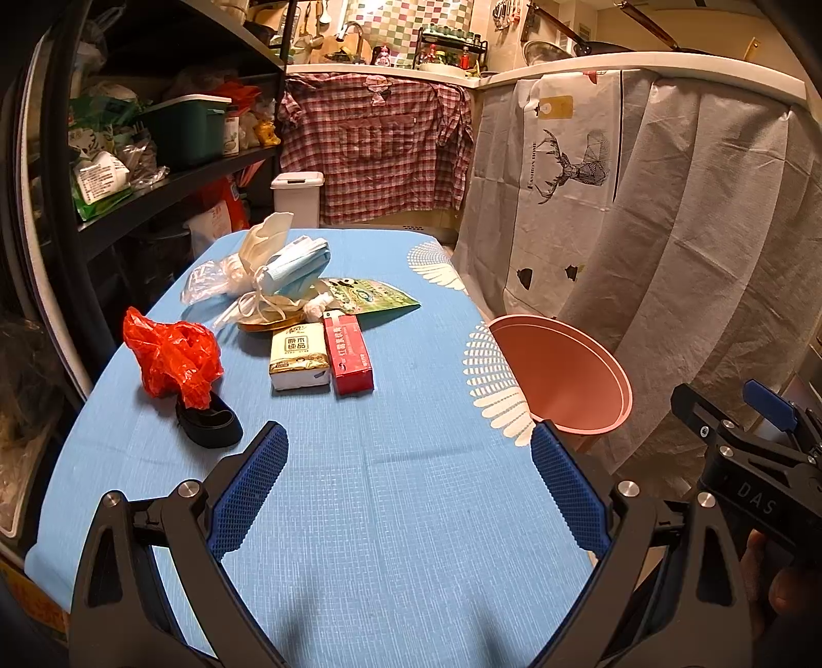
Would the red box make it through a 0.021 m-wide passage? no
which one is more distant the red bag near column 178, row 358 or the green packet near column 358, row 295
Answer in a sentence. Depth comparison of the red bag near column 178, row 358 and the green packet near column 358, row 295: the farther is the green packet.
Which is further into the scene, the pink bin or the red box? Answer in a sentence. Measured from the camera, the farther of the pink bin and the red box is the pink bin.
